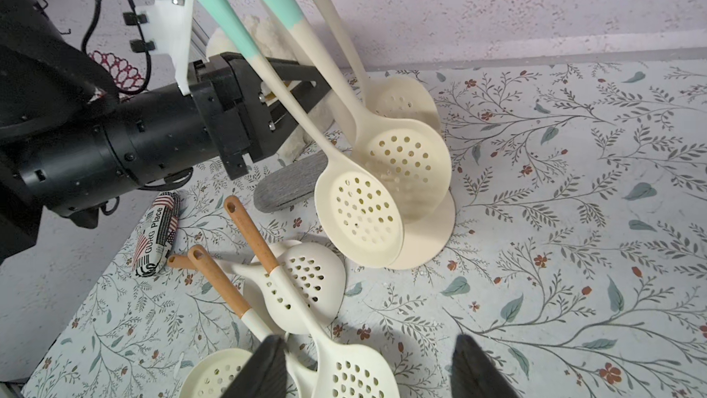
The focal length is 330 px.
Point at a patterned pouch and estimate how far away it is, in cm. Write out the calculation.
Location: (159, 225)
Edge pixels: (139, 228), (173, 239)
Size in pixels = √((173 − 139)² + (239 − 228)²) = 36 px
Physical size ≈ 6.8 cm
Depth = focal length × physical size / size in pixels = 330 × 6.8 / 36 = 62.3 cm
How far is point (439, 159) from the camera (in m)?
0.291
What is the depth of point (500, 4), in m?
0.517
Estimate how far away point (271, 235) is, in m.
0.534
